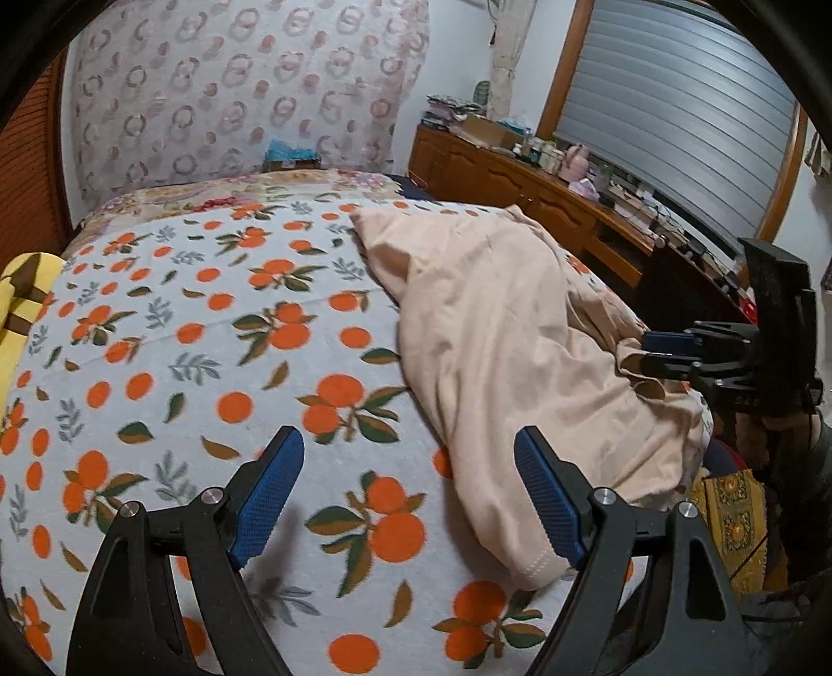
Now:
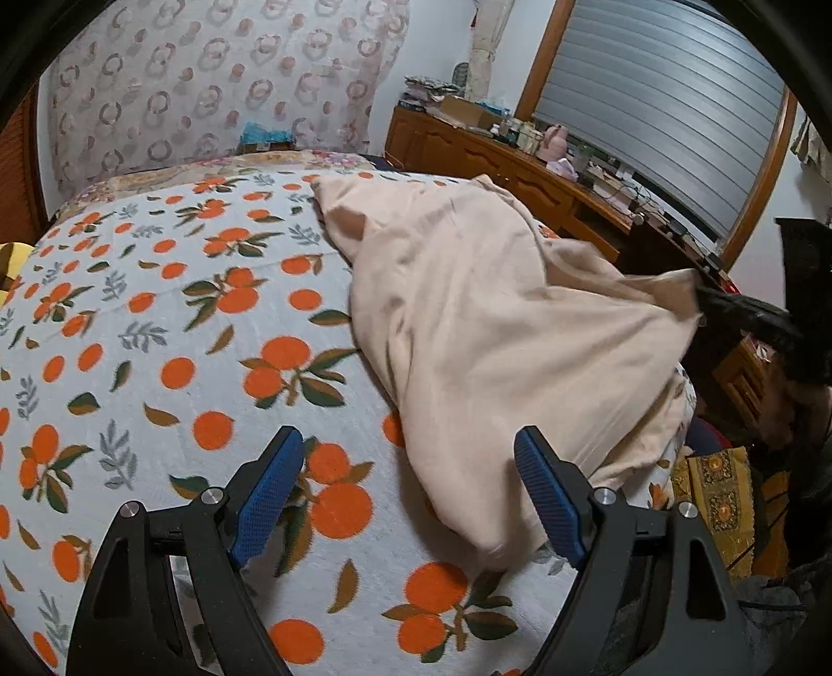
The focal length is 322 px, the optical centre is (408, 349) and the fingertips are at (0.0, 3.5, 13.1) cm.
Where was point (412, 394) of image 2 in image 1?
[458, 431]
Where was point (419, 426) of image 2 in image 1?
[464, 459]
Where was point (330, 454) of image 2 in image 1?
[387, 486]
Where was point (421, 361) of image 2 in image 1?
[467, 400]
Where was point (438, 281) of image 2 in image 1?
[480, 322]
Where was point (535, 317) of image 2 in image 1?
[564, 355]
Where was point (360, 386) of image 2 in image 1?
[411, 423]
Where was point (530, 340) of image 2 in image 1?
[560, 377]
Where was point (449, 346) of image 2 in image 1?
[490, 384]
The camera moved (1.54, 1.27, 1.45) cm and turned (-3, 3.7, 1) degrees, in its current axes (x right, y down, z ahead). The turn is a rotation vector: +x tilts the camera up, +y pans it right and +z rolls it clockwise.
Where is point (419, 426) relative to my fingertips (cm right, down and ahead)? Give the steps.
Match in image 1: (464, 459)
Lens distortion: too large to triangulate
Depth by eye ≈ 12.8 cm
Right of the camera = (x - centre x) · depth / focal length = (419 - 408) · 12.8 / 322 = 0.4 cm
Down from the camera = (y - centre y) · depth / focal length = (426 - 349) · 12.8 / 322 = 3.1 cm
From the fingertips = (right, down, depth) - fingertips = (0.4, 3.1, 12.8) - (0.0, 3.5, 13.1) = (0.4, -0.4, -0.3) cm
Between the fingers? yes
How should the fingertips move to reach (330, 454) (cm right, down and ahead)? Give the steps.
Match in image 1: (387, 486)
Lens distortion: small
Without the rotation = (387, 486) rotated by (3, -3.7, -1) degrees = (369, 468)
Shift in x = 369 - 330 = 39 px
Pixels from centre = 369 - 408 = -39 px
Depth = (focal length · move right - pixels from centre · move ahead) / shift = (322 · 1.54 - (-39) · 1.45) / 39 = (495.88 - (-56.55)) / 39 = 552.43 / 39 = 14.2 cm
Right of the camera ≈ -3.6 cm
Down from the camera ≈ 4.9 cm
From the fingertips = (right, down, depth) - fingertips = (-3.6, 4.9, 14.2) - (0.0, 3.5, 13.1) = (-3.6, 1.4, 1.1) cm
Between the fingers? maybe
